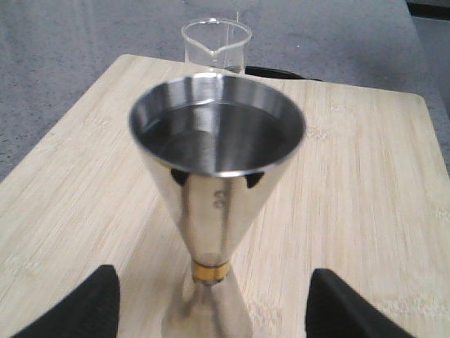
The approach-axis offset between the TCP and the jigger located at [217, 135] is 19 mm.
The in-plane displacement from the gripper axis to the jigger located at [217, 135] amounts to 1 mm right and 42 mm up.
